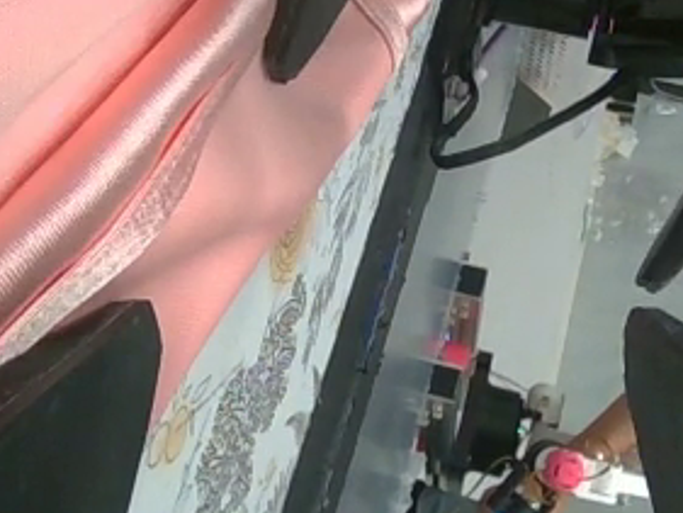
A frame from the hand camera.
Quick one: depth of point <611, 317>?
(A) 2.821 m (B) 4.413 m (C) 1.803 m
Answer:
(A)
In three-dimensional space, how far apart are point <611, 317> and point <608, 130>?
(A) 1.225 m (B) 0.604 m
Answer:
(B)
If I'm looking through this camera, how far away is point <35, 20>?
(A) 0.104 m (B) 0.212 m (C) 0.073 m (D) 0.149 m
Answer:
(A)
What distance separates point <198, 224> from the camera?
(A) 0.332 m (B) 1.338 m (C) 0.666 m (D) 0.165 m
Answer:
(D)
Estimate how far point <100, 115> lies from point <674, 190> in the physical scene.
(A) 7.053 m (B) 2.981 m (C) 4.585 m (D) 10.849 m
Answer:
(B)
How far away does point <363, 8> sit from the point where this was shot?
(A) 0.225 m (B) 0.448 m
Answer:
(A)
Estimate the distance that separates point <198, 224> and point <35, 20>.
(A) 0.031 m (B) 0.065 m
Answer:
(B)
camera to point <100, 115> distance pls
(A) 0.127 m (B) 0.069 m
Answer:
(A)
